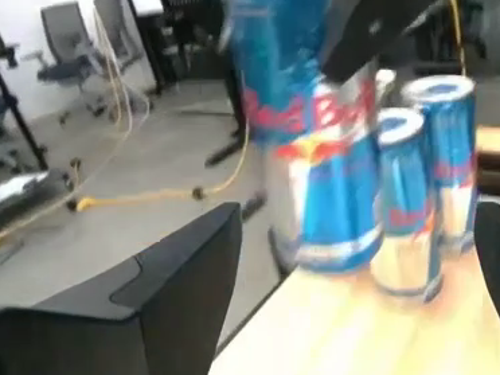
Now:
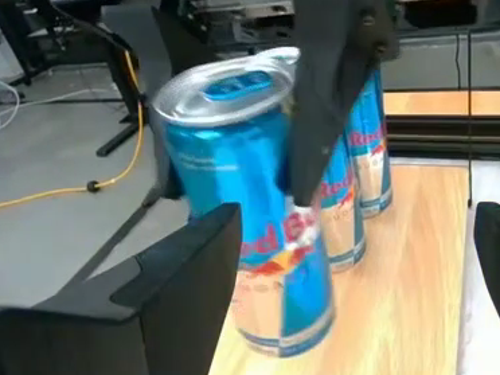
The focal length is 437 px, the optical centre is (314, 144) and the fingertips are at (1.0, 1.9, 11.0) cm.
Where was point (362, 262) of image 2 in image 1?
[435, 302]
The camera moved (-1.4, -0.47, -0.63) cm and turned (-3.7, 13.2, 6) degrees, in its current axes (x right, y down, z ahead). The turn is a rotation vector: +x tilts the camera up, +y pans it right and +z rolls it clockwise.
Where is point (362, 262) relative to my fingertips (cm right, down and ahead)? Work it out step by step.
Same point in image 1: (435, 302)
Lens distortion: small
Corrected for the turn = (435, 302) rotated by (3.7, -13.2, -6) degrees = (344, 258)
Shift in x = 344 - 362 = -18 px
Pixels from centre = 344 - 314 = 30 px
Depth = (focal length * move right - pixels from centre * move ahead) / shift = (437 * (-1.4) - 30 * (-0.63)) / (-18) = (-611.8 - (-18.9)) / (-18) = -592.9 / (-18) = 32.9 cm
Right of the camera = (x - centre x) * depth / focal length = (362 - 314) * 32.9 / 437 = 3.6 cm
Down from the camera = (y - centre y) * depth / focal length = (262 - 144) * 32.9 / 437 = 8.9 cm
From the fingertips = (right, down, depth) - fingertips = (3.6, 8.9, 32.9) - (1.0, 1.9, 11.0) = (2.6, 7.0, 21.9) cm
If I closed now, would that point be between the fingertips? no
